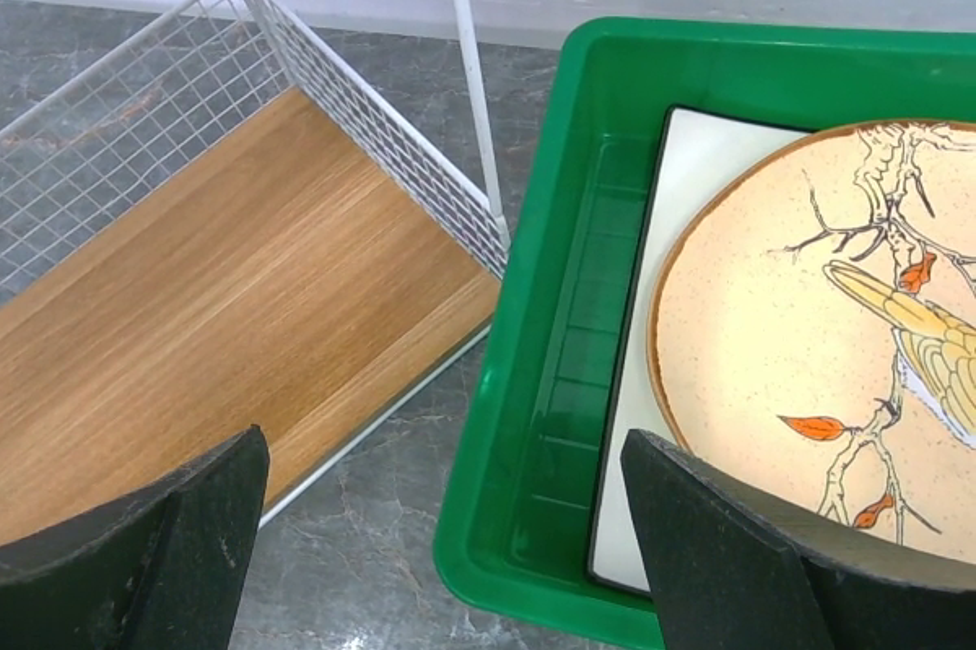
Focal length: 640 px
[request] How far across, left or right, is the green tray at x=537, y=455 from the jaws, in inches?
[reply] Around 1.5 inches right.
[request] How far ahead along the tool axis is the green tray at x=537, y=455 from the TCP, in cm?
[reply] Approx. 6.2 centimeters.
